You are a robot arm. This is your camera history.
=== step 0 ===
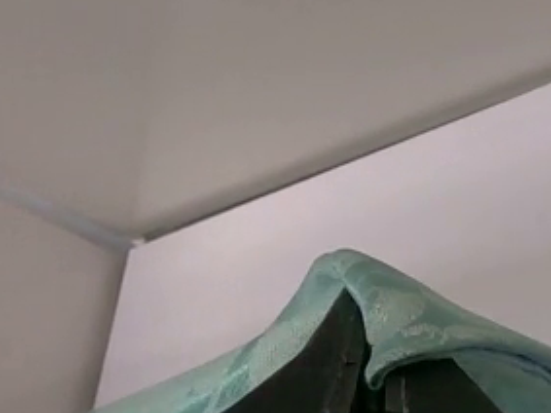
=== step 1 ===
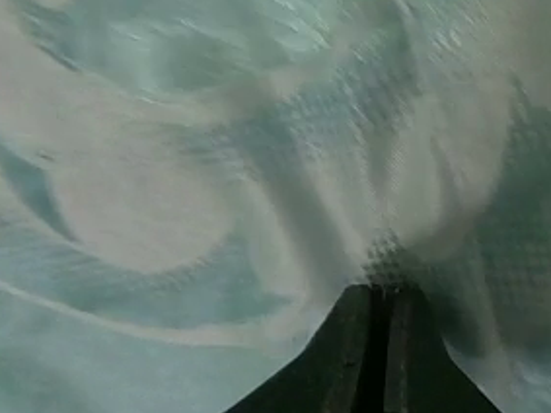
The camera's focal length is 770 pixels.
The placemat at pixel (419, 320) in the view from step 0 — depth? about 121 millimetres
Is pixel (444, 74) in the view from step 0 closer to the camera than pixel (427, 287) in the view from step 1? no
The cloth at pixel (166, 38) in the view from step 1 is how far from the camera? about 134 millimetres
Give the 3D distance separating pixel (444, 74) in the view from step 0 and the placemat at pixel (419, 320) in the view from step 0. about 647 millimetres
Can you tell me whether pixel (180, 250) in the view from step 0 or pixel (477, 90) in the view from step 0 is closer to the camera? pixel (477, 90) in the view from step 0
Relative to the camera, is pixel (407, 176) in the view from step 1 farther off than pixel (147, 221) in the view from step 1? no
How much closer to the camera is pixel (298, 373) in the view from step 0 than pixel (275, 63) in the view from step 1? 25 millimetres
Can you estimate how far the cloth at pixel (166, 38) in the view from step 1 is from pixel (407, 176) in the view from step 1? about 47 millimetres
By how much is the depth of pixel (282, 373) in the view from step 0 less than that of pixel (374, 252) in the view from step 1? 29 millimetres
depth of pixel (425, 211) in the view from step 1 about 122 millimetres
